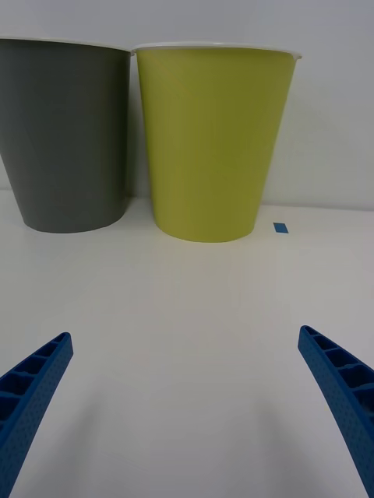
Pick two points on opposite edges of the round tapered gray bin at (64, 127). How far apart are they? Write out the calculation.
True size ~ 23.0 cm
Edge pixels: (58, 232), (65, 43)
Apparent size = sqrt((65 - 58)**2 + (232 - 43)**2) = 189 px
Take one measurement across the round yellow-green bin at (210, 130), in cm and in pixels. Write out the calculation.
True size ~ 22.9 cm
Edge pixels: (211, 241), (217, 44)
Apparent size = sqrt((217 - 211)**2 + (241 - 44)**2) = 197 px
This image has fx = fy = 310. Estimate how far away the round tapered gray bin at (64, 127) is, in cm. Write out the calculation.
Depth = focal length * true size / apparent size = 310 * 23.0 / 189 = 37.7 cm
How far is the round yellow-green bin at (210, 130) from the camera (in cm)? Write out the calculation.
Depth = focal length * true size / apparent size = 310 * 22.9 / 197 = 36.0 cm
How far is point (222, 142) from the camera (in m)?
0.352
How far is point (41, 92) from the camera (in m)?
0.331
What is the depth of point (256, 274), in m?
0.359
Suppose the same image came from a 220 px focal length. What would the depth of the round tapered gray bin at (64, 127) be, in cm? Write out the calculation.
Depth = focal length * true size / apparent size = 220 * 23.0 / 189 = 26.8 cm
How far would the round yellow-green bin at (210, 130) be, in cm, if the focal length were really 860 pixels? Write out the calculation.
Depth = focal length * true size / apparent size = 860 * 22.9 / 197 = 100.0 cm
